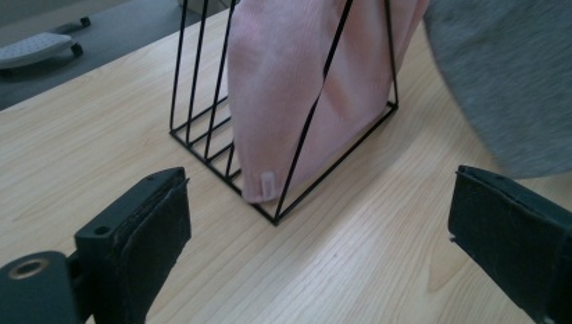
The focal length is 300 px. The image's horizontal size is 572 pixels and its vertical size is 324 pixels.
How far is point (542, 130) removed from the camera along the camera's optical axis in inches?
9.02

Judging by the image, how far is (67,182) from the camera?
0.285 m

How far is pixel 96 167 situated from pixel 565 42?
0.399 meters

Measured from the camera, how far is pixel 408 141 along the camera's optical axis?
29.8 centimetres

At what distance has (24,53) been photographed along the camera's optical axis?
1.409m

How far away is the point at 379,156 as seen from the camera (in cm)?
28.8

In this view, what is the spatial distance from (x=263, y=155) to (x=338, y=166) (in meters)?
0.098

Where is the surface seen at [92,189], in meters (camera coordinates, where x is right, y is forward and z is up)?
(-0.180, 0.278, -0.026)

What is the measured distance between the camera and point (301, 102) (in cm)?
17.6

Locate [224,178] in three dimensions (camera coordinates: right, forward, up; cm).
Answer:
(-5.6, 27.5, -1.5)

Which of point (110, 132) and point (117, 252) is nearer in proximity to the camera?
point (117, 252)

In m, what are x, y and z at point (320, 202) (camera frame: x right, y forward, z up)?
(0.029, 0.258, -0.034)

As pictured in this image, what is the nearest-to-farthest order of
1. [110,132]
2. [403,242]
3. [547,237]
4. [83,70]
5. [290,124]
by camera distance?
[547,237] < [290,124] < [403,242] < [110,132] < [83,70]

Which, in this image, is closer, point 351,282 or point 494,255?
point 494,255

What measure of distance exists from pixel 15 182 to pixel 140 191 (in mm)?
305

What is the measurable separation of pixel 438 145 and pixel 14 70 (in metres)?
1.969

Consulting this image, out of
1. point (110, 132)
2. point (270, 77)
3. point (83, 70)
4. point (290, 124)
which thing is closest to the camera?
point (270, 77)

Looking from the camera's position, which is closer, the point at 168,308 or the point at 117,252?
the point at 117,252

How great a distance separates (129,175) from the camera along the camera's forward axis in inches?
11.30

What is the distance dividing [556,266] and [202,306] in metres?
0.204

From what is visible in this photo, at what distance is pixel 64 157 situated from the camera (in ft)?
1.004

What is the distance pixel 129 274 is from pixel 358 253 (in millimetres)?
192

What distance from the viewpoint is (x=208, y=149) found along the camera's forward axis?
0.303m
